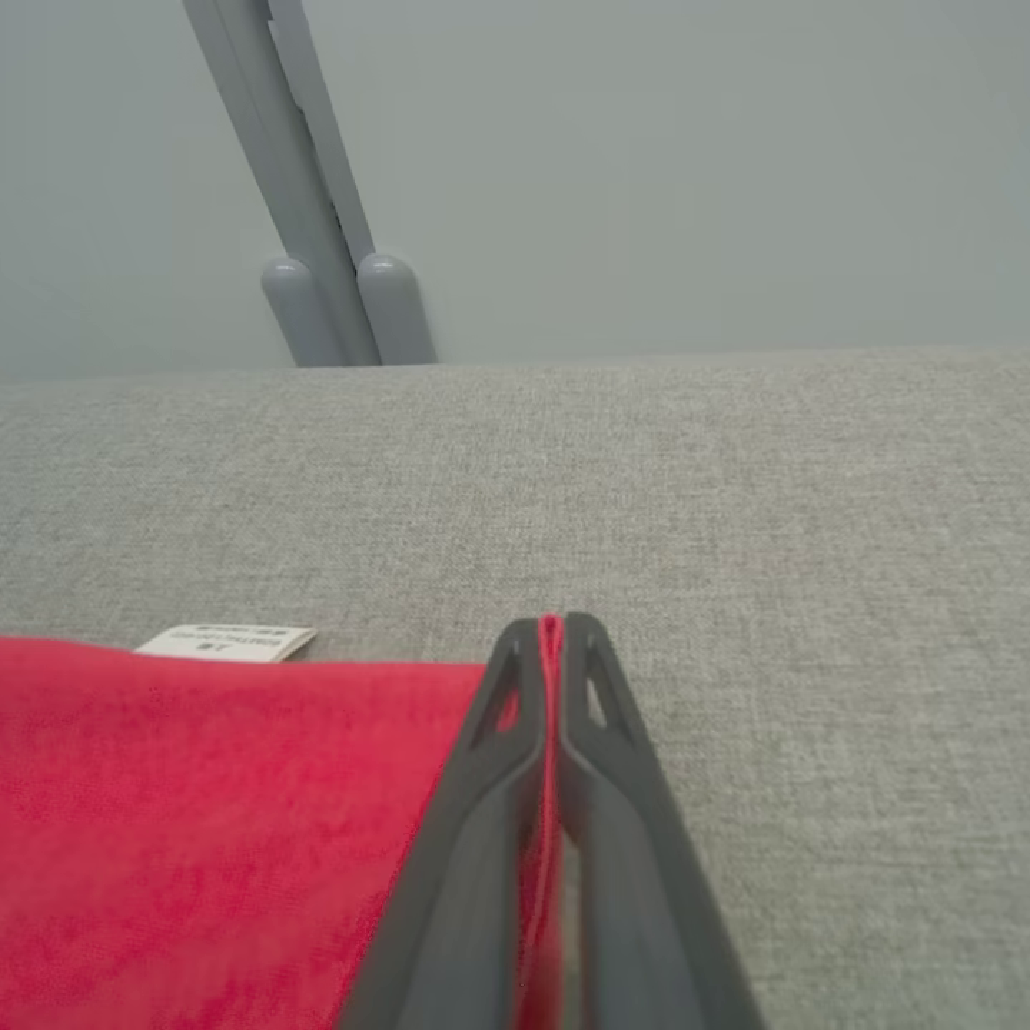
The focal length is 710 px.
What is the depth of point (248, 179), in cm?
44.0
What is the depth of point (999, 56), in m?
0.34
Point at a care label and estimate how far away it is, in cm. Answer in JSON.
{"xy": [226, 644], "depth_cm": 13.0}
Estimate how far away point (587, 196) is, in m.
0.43
